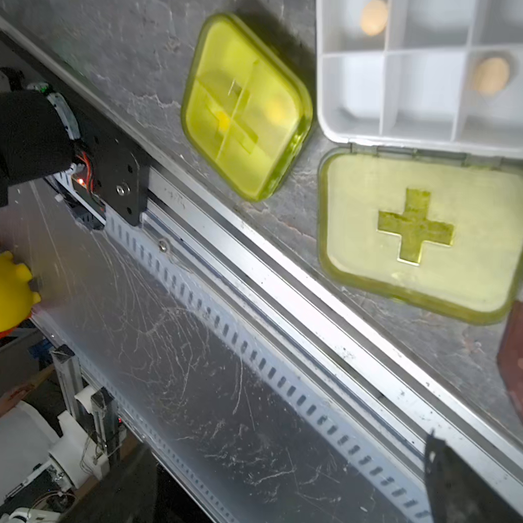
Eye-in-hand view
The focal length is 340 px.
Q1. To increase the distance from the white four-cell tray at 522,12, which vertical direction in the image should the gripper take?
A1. down

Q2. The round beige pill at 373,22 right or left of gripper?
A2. right

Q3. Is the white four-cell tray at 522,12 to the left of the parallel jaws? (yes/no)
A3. no

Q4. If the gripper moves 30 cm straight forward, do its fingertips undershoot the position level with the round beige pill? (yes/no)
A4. no

